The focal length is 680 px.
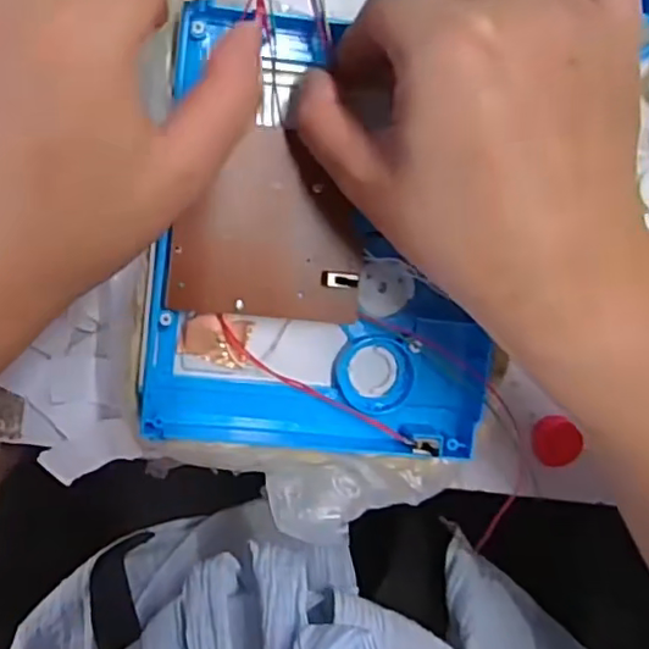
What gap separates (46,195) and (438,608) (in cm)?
30.0

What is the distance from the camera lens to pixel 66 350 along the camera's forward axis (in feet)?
0.922

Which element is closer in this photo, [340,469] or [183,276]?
[183,276]

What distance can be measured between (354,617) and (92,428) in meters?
0.130

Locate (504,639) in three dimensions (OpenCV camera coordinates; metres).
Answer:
(0.082, 0.152, 0.381)

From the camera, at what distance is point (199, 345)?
0.267 m

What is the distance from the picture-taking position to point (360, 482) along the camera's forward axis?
0.288 metres

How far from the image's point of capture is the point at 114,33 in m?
0.167

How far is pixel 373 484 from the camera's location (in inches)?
11.37

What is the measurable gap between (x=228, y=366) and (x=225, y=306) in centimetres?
2.7

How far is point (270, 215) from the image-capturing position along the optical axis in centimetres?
25.7

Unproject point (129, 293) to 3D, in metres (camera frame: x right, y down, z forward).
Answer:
(-0.076, -0.012, 0.252)

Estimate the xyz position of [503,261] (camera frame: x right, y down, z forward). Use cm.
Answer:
(4.8, -1.9, 20.7)

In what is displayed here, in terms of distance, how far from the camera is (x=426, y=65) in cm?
19.1

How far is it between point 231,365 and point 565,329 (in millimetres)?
123

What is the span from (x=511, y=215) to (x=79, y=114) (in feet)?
0.397

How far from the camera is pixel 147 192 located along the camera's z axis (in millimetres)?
186

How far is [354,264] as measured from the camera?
0.271 m

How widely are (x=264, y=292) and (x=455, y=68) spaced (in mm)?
110
